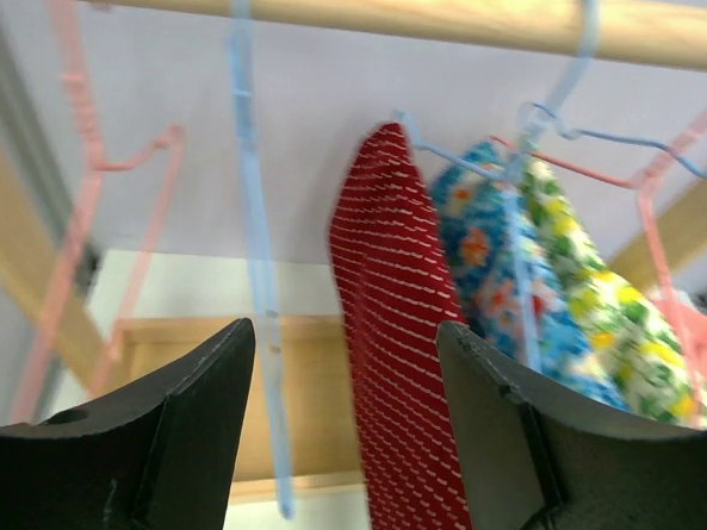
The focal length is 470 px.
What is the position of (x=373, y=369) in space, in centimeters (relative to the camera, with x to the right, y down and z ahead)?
(1.8, 9.5, 42.2)

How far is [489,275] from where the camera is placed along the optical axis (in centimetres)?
42.2

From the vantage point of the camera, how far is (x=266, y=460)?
0.597 metres

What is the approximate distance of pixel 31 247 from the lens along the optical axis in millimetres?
308

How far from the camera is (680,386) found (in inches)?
14.05

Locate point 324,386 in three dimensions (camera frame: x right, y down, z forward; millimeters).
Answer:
(-41, 175, 670)

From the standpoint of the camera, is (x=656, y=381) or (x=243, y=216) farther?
(x=243, y=216)

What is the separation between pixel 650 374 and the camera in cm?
37.1

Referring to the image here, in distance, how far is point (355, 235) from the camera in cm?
47.1

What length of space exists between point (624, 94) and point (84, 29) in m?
0.614

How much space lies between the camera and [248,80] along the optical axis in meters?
0.500

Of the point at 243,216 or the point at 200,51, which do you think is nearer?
the point at 200,51

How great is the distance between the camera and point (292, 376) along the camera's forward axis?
670 millimetres

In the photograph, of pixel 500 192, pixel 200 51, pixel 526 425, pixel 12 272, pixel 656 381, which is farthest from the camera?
pixel 200 51

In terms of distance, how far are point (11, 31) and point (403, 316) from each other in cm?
48.8

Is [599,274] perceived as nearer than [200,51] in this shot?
Yes

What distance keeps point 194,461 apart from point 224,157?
0.571 metres

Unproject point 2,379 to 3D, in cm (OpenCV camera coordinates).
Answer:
(-41.4, 13.5, 54.4)

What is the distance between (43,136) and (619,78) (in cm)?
69.8

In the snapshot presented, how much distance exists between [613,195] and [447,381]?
27.50 inches

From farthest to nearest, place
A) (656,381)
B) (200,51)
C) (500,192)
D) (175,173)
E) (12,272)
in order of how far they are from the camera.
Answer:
(175,173) → (200,51) → (500,192) → (656,381) → (12,272)

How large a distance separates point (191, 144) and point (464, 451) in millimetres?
567

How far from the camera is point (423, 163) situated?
63.6cm
